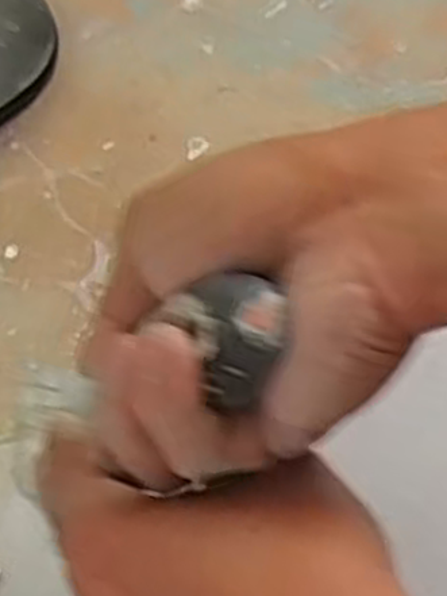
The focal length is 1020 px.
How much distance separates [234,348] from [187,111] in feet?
0.761

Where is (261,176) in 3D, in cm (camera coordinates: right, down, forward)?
(1.0, -3.1, 26.0)

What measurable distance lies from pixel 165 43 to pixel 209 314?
24.7 centimetres

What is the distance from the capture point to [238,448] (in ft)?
0.898

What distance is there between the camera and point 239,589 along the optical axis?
0.851 ft

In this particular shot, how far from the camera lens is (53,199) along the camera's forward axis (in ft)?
1.509

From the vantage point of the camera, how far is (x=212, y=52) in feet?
1.533

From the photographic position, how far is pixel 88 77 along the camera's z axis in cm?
47.5

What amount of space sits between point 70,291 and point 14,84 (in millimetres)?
95

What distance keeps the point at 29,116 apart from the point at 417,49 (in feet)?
0.595

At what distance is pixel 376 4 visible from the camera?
18.25 inches

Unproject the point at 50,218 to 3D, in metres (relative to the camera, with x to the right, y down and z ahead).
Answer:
(-0.076, -0.036, 0.457)

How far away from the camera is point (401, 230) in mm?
244

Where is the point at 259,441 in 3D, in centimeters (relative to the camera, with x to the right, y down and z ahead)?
(1.0, 3.7, 27.5)

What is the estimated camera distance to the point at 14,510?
40.7 centimetres

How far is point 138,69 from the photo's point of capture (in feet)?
1.546
